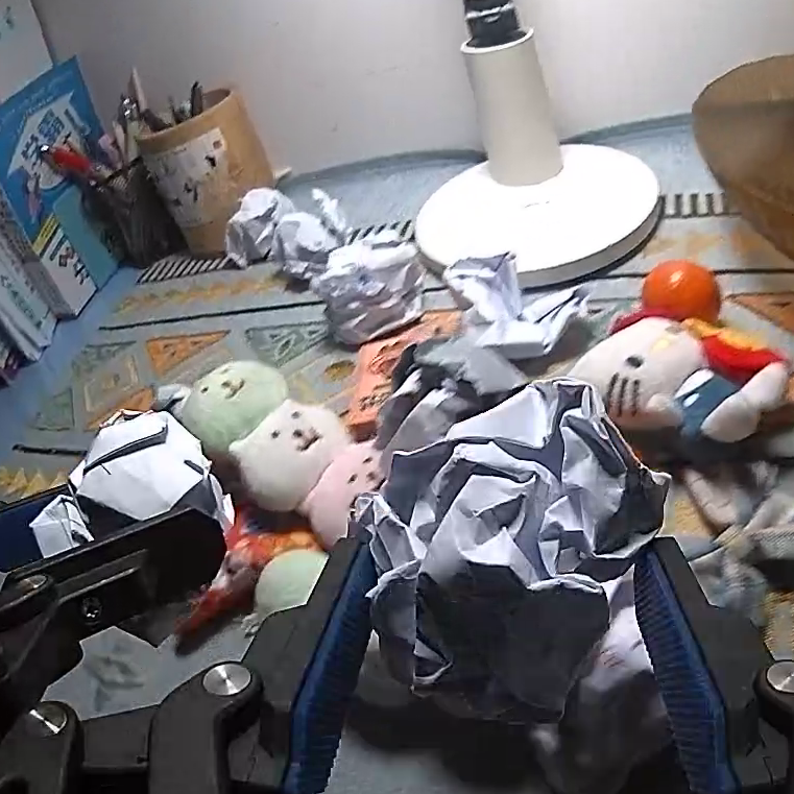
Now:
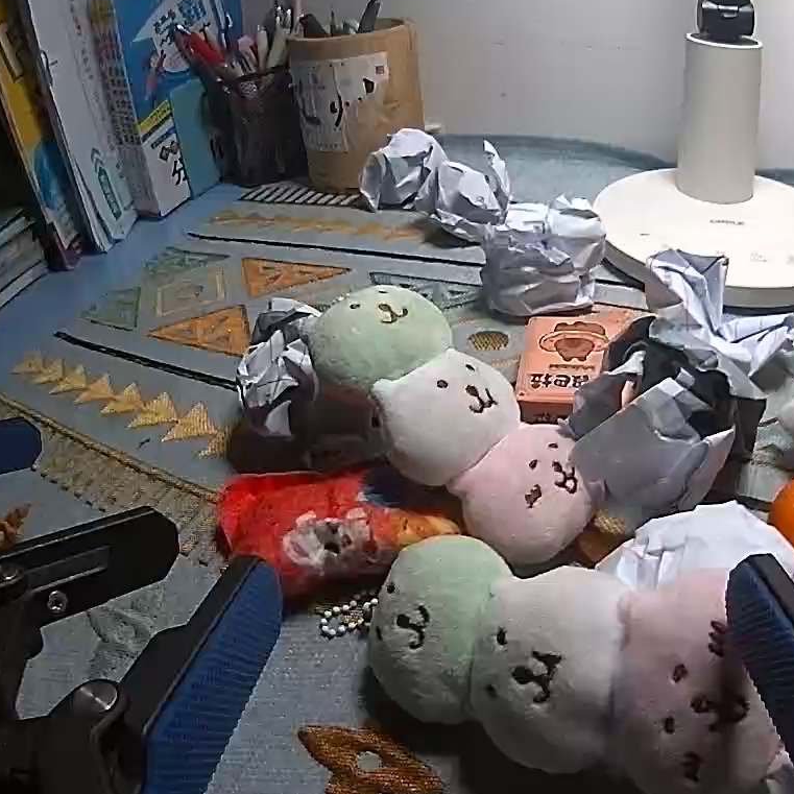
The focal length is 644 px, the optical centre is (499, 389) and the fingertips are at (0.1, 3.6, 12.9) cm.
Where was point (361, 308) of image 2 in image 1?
[209, 390]
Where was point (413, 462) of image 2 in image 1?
[267, 499]
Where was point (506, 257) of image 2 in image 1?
[333, 300]
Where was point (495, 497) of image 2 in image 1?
[328, 510]
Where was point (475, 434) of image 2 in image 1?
[306, 466]
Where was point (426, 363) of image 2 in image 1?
[265, 419]
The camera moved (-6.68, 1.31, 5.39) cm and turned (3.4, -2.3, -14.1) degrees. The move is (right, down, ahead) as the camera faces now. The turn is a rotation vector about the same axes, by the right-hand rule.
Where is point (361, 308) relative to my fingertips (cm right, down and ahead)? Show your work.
Match in image 1: (209, 390)
Lens distortion: too large to triangulate
Depth ≈ 20.9 cm
Right of the camera = (x - centre x) × depth / focal length = (361 - 499) × 20.9 / 644 = -4.5 cm
Down from the camera = (y - centre y) × depth / focal length = (308 - 389) × 20.9 / 644 = -2.6 cm
From the fingertips = (right, down, depth) - fingertips = (-4.5, -2.6, 20.9) - (0.1, 3.6, 12.9) = (-4.6, -6.2, 8.0) cm
Is that point where the fingertips would close? no
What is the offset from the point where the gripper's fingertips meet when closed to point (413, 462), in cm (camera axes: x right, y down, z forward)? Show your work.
Match in image 1: (267, 499)
Lens distortion: too large to triangulate
Depth ≈ 19.1 cm
Right of the camera = (x - centre x) × depth / focal length = (413 - 499) × 19.1 / 644 = -2.6 cm
Down from the camera = (y - centre y) × depth / focal length = (462 - 389) × 19.1 / 644 = 2.2 cm
From the fingertips = (right, down, depth) - fingertips = (-2.6, 2.2, 19.1) - (0.1, 3.6, 12.9) = (-2.7, -1.4, 6.2) cm
Is that point where the fingertips would close? no
